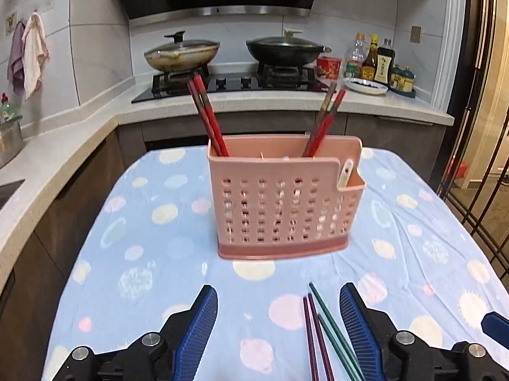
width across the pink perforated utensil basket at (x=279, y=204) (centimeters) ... 17.7
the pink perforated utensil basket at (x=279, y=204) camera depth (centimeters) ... 29.4
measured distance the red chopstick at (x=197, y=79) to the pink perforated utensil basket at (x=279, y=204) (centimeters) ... 17.4
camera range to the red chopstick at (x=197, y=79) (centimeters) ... 25.2
